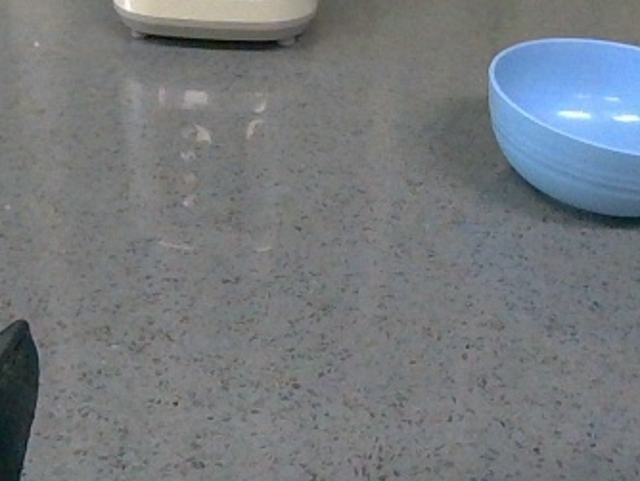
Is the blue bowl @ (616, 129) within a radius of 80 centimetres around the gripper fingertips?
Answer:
yes
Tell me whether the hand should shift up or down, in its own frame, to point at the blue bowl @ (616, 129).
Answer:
down
